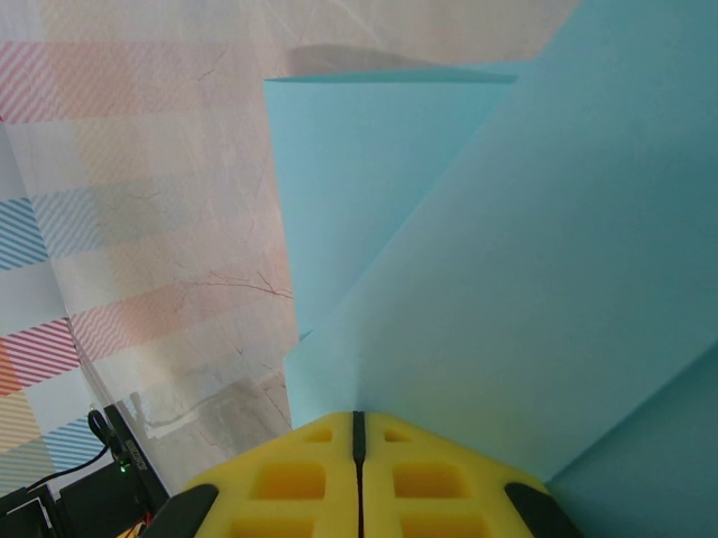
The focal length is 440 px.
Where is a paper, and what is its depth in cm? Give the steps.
Position in the image: (542, 294)
Endpoints: (449, 169), (687, 365)
Apparent size = √((687 - 449)² + (365 - 169)²) = 308 px
True size ≈ 3.5 cm
Distance from the camera = focal length · true size / apparent size = 440 · 3.5 / 308 = 5.0 cm
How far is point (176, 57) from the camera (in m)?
0.113
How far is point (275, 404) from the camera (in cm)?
13.1
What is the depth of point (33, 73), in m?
0.264
